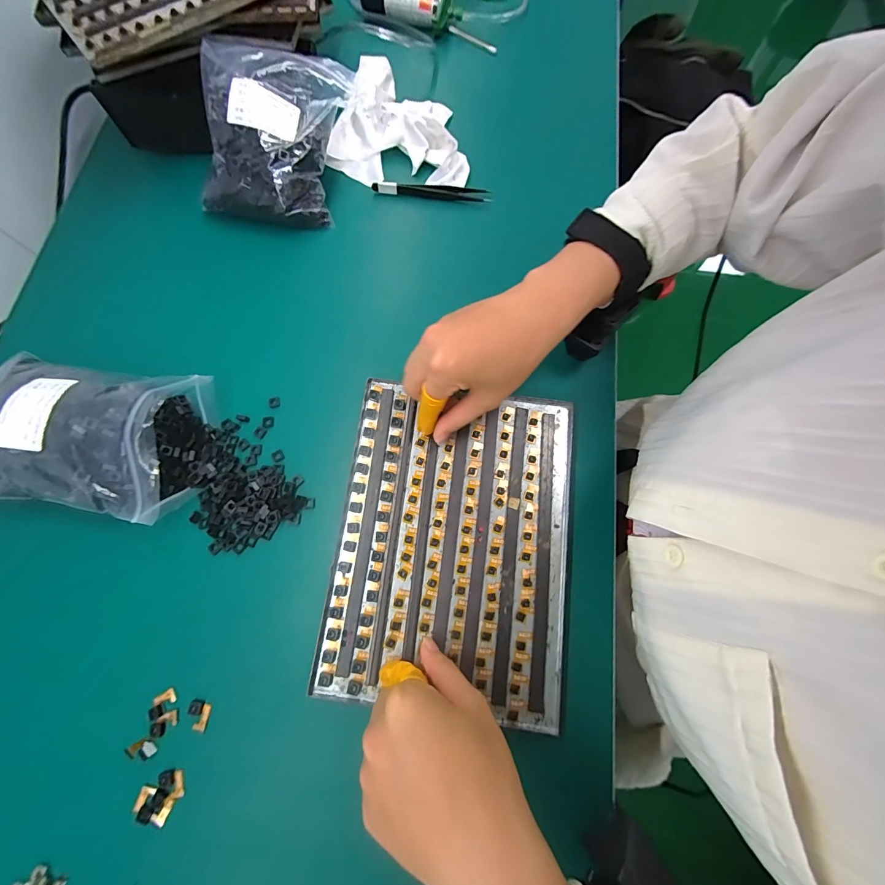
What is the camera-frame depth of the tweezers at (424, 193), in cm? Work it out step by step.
Opposite edges: (371, 186), (490, 197)
True size across the line of sight ≈ 12.6 cm
Size in pixels = √((490 − 371)² + (197 − 186)²) = 120 px
Focal length ≈ 380 px
Depth = focal length × true size / size in pixels = 380 × 12.6 / 120 = 39.9 cm
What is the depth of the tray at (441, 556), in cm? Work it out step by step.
Opposite edges: (557, 401), (504, 726)
True size across the line of sight ≈ 26.7 cm
Size in pixels = √((557 − 504)² + (726 − 401)²) = 329 px
Depth = focal length × true size / size in pixels = 380 × 26.7 / 329 = 30.8 cm
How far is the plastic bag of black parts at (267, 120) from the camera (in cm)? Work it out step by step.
Opposite edges: (276, 48), (277, 225)
True size across the line of sight ≈ 17.7 cm
Size in pixels = √((277 − 276)² + (225 − 48)²) = 177 px
Depth = focal length × true size / size in pixels = 380 × 17.7 / 177 = 38.0 cm
